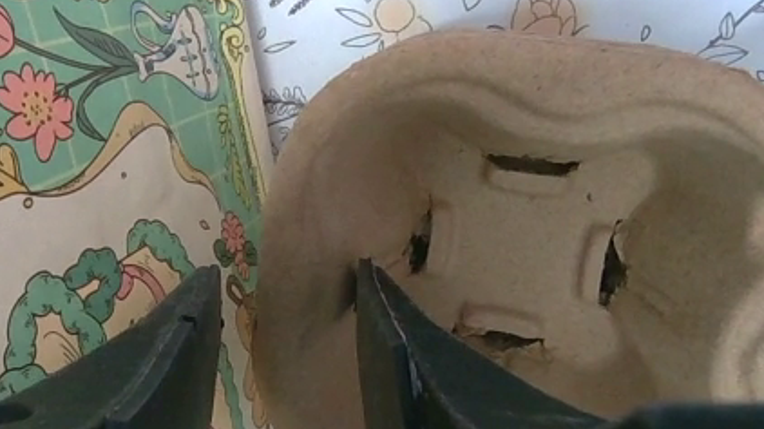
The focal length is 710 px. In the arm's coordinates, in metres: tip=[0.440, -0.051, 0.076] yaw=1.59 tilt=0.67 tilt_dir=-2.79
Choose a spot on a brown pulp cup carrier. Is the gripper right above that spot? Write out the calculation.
Brown pulp cup carrier: pixel (629, 209)
Spot straight below the gripper: (287, 282)
Gap right in the picture ~ 0.070 m
Gap up in the picture ~ 0.013 m
Picture right, in the arm's axes = (cos(yaw), sin(yaw)) = (cos(1.59), sin(1.59)) = (-0.019, 1.000)
Picture up, in the arm's axes = (-sin(yaw), cos(yaw)) = (-1.000, -0.019)
Move = gap right * picture right + gap up * picture up = 0.070 * (-0.019, 1.000) + 0.013 * (-1.000, -0.019) = (-0.014, 0.070) m
Goal = tip + move = (0.440, -0.051) + (-0.014, 0.070) = (0.426, 0.019) m
Distance to move = sqrt((-0.014)**2 + 0.070**2) = 0.071 m
Lined up (within 0.02 m)? 0.071 >= 0.02, so no
